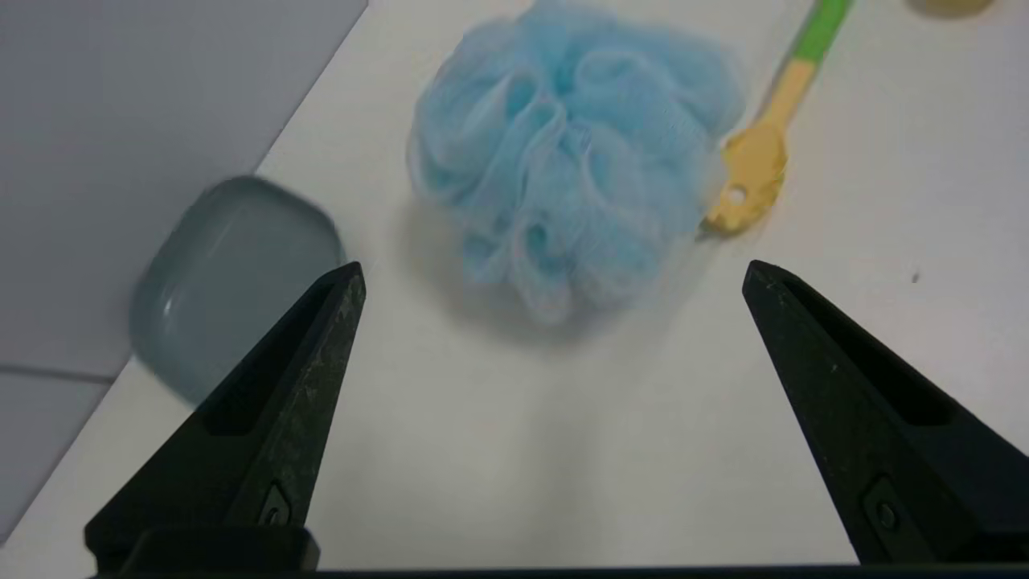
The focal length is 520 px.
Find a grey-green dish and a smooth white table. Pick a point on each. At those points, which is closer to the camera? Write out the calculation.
Grey-green dish: pixel (229, 264), depth ≈ 34.4 cm
Smooth white table: pixel (514, 449), depth ≈ 26.3 cm
Depths: 26.3 < 34.4
Closer to the camera: smooth white table
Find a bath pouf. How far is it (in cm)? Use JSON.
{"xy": [567, 160], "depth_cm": 19.5}
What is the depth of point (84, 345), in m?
0.321
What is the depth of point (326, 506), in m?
0.283
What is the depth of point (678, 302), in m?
0.260
